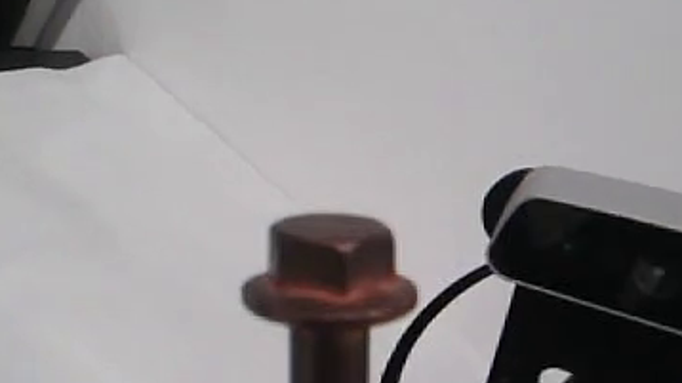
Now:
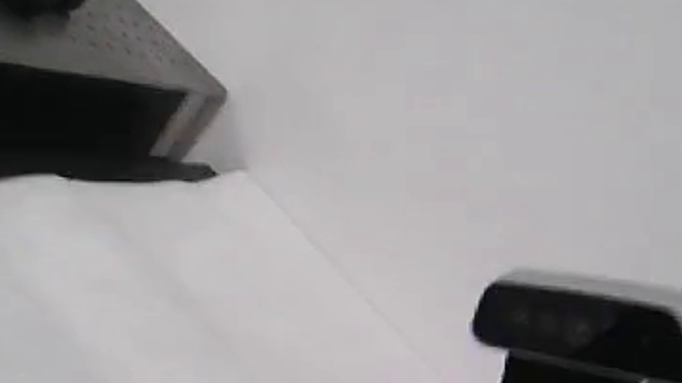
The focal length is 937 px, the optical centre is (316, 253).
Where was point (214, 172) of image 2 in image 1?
[86, 58]
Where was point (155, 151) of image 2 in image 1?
[17, 41]
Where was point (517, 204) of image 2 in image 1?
[420, 66]
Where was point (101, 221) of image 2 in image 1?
out of view
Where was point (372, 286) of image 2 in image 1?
[275, 172]
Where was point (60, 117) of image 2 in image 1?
out of view
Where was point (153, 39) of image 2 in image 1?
out of view
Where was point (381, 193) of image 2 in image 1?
[275, 68]
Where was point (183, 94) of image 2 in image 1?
out of view
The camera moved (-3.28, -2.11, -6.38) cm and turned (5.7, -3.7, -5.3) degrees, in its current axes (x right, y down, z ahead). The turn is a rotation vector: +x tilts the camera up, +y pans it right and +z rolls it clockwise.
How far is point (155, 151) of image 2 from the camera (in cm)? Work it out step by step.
In image 1: (17, 41)
Lens distortion: small
Corrected for the turn = (17, 41) rotated by (-5.7, 3.7, 5.3) degrees = (103, 117)
Disparity in x = 103 - 155 = -52 px
Pixels from centre = 103 - 316 = -213 px
Depth = (focal length * move right - pixels from centre * move ahead) / disparity = (937 * (-3.28) - (-213) * (-6.38)) / (-52) = (-3073.36 - 1358.94) / (-52) = -4432.3 / (-52) = 85.2 cm
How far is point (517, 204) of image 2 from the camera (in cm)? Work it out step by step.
In image 1: (420, 66)
Lens distortion: small
Corrected for the turn = (420, 66) rotated by (-5.7, 3.7, 5.3) degrees = (492, 173)
Disparity in y = 173 - 204 = -31 px
Pixels from centre = 173 - 253 = -80 px
Depth = (focal length * move down - pixels from centre * move ahead) / disparity = (937 * (-2.11) - (-80) * (-6.38)) / (-31) = (-1977.07 - 510.4) / (-31) = -2487.47 / (-31) = 80.2 cm
